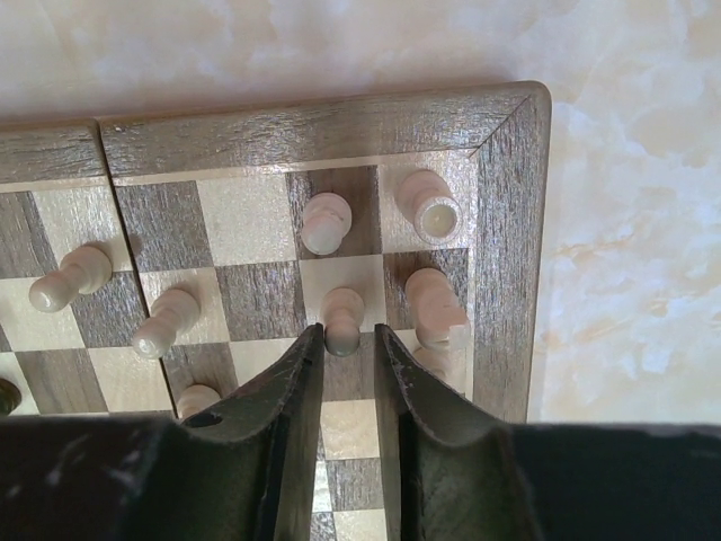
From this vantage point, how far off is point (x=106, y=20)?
0.151 metres or so.
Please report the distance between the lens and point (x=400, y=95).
Close to 0.136 metres.
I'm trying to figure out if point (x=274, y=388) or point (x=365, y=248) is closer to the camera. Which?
Pretty sure it's point (x=274, y=388).
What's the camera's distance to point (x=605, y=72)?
That's 0.155 metres.
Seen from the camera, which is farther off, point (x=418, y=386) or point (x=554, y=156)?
Point (x=554, y=156), it's more distant.
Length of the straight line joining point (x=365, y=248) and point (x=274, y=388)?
About 0.074 metres apart.
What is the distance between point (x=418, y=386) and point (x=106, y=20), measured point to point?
~0.161 metres
